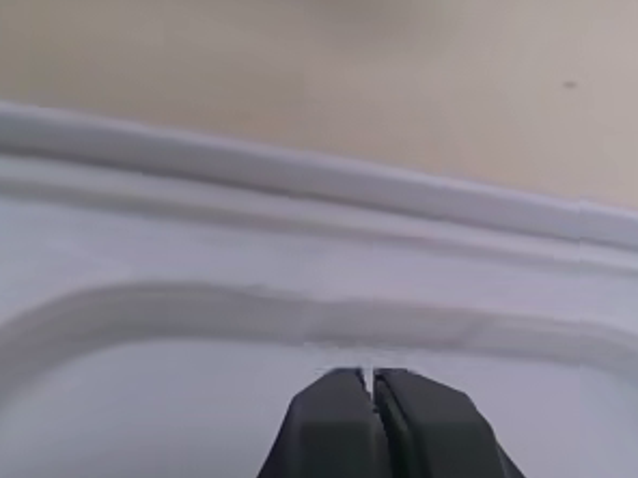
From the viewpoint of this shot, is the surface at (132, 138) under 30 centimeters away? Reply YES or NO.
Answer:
YES.
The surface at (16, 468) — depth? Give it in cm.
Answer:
10.1 centimeters.
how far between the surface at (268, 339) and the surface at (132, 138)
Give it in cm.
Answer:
3.6 centimeters.
